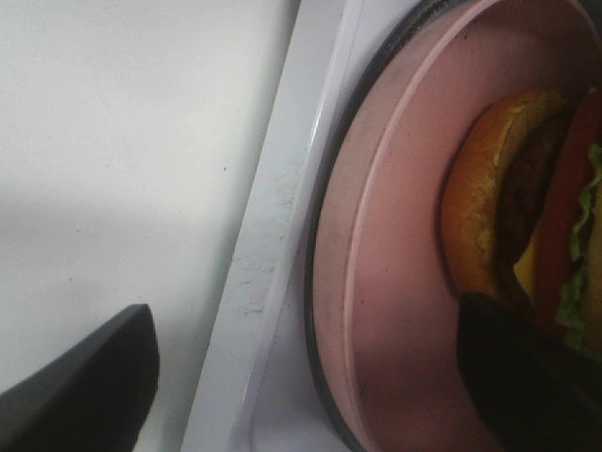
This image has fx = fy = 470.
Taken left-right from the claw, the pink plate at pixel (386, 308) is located 3.7 centimeters right.
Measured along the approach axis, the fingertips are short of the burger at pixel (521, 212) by 6.2 centimeters.
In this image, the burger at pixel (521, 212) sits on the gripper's right.
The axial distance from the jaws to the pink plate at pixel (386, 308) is 6.7 centimeters.
